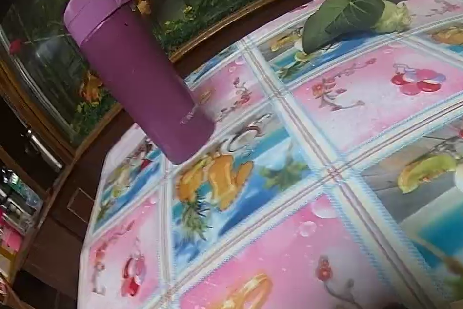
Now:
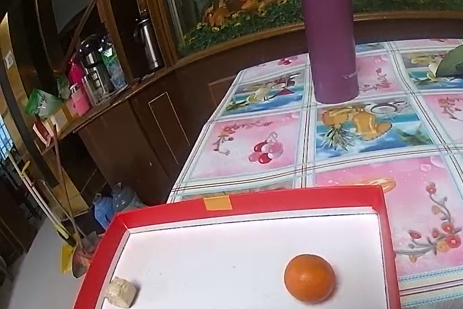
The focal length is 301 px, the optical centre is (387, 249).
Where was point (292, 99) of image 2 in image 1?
[151, 173]
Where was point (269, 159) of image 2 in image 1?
[137, 287]
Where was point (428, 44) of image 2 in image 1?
[290, 18]
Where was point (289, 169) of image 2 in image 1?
[155, 299]
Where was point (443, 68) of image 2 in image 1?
[311, 39]
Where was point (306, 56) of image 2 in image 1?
hidden
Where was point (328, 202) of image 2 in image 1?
out of view
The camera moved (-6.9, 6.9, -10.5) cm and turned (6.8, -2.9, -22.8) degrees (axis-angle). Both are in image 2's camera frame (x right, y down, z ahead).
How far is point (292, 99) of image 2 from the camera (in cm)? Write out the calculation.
In image 1: (151, 173)
Lens distortion: too large to triangulate
Depth ≈ 38.7 cm
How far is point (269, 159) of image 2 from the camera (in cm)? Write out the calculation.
In image 1: (137, 287)
Lens distortion: too large to triangulate
Depth ≈ 29.6 cm
